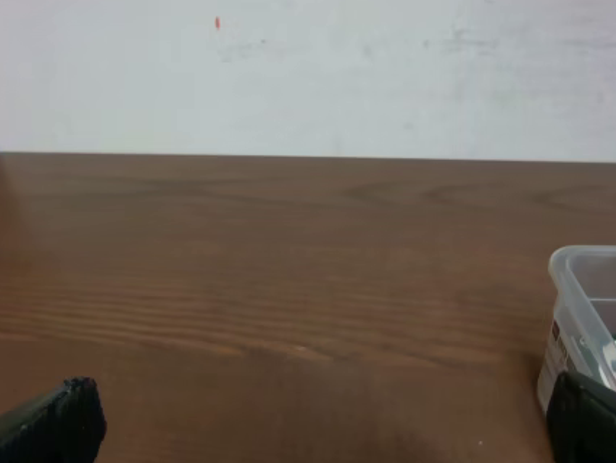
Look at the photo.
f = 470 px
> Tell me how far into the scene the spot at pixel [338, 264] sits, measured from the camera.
16.5 inches.
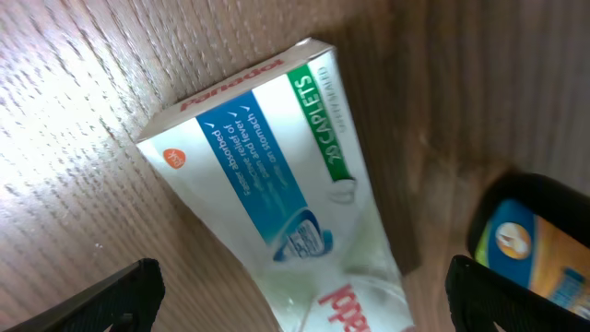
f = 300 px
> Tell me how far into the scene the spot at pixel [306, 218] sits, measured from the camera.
3.2 inches.
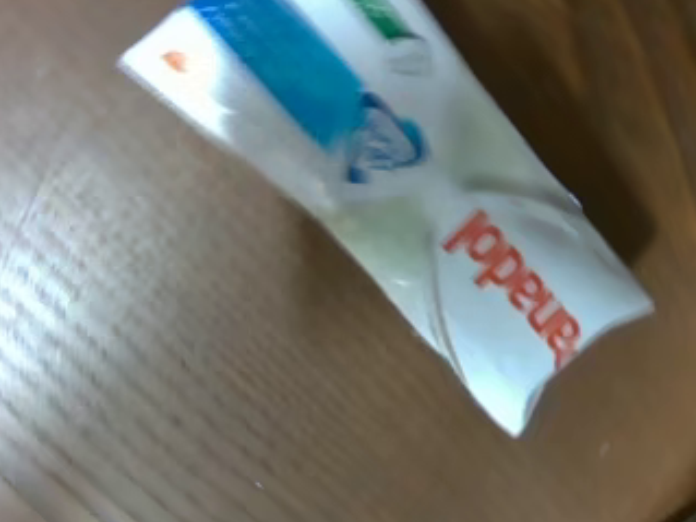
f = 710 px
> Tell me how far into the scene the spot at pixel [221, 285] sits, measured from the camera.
7.3 inches.
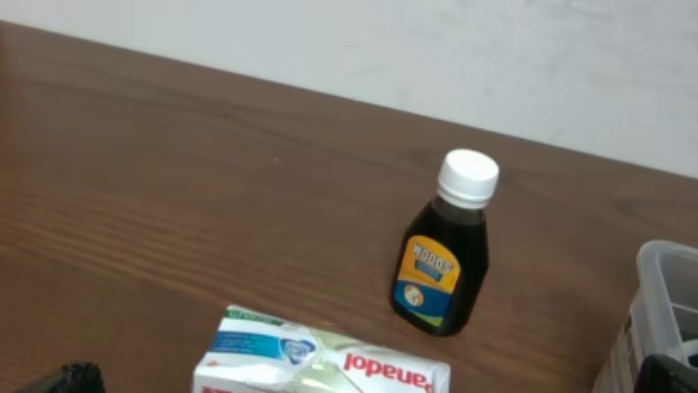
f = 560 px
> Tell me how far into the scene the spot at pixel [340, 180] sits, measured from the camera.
18.9 inches.
